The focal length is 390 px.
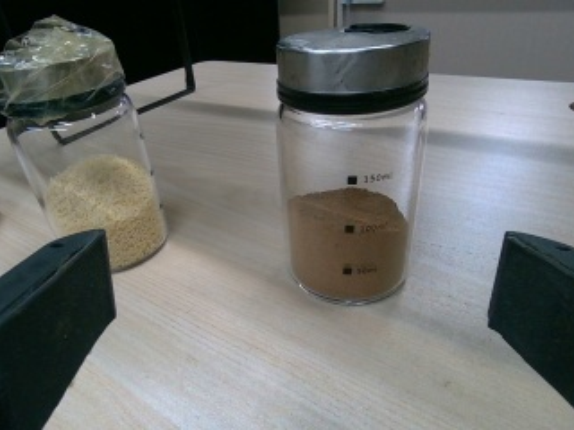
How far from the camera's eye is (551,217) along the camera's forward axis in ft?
0.745

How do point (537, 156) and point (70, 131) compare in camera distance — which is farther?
point (537, 156)

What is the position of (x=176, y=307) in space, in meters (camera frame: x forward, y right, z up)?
(0.182, -0.053, -0.044)

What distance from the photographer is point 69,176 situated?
172 mm

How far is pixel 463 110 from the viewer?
15.01 inches

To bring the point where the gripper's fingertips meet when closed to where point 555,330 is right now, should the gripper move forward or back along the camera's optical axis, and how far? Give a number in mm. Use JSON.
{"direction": "back", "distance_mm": 43}

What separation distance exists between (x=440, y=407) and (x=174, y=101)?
434 millimetres

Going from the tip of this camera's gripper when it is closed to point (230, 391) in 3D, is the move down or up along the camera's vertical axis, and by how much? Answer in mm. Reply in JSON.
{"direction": "down", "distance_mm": 58}

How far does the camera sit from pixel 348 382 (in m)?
0.146

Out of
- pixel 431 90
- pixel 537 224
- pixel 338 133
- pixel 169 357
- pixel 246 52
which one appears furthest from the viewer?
pixel 246 52

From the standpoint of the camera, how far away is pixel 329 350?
0.521 feet

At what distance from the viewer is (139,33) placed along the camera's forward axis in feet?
3.505

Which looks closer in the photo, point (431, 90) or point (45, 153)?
point (45, 153)

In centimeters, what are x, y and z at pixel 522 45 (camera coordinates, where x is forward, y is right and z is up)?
(137.1, 80.0, 57.7)

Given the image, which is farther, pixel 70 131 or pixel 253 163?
pixel 253 163

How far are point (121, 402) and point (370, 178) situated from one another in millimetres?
125

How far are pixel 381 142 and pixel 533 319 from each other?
7.8 cm

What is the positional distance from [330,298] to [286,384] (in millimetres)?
46

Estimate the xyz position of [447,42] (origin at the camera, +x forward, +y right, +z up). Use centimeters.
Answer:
(149.6, 60.0, 65.0)

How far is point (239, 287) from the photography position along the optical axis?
191mm

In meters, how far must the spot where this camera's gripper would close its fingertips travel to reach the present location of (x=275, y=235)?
0.114

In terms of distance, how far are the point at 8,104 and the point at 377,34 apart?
0.496 ft

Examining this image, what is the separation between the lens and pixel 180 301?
0.606 ft

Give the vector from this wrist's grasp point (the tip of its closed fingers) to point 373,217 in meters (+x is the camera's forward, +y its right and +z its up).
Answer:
(0.039, 0.031, 0.008)

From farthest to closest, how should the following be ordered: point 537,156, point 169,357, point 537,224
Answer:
point 537,156, point 537,224, point 169,357

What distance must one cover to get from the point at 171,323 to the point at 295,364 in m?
0.060

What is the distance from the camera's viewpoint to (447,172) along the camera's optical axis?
0.277 m
